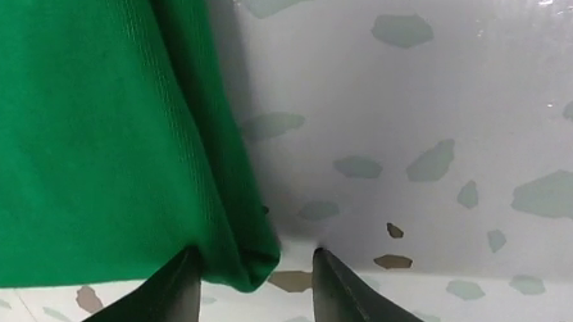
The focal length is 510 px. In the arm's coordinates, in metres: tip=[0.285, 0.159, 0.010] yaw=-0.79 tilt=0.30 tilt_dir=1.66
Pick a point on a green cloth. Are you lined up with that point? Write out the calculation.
Green cloth: at (40, 132)
Spot straight below the gripper: (255, 262)
Error right in the picture ~ -0.055 m
Error up in the picture ~ 0.041 m
Picture right, in the arm's axes = (cos(yaw), sin(yaw)) = (cos(-0.79), sin(-0.79)) = (0.704, -0.710)
Picture up, in the arm's axes = (-sin(yaw), cos(yaw)) = (0.710, 0.704)
Move = error right * picture right + error up * picture up = -0.055 * (0.704, -0.710) + 0.041 * (0.710, 0.704) = (-0.010, 0.068) m
Goal = tip + move = (0.285, 0.159) + (-0.010, 0.068) = (0.275, 0.227) m
Distance to move = sqrt((-0.010)**2 + 0.068**2) = 0.069 m
Lined up (within 0.02 m)? 0.069 >= 0.02, so no
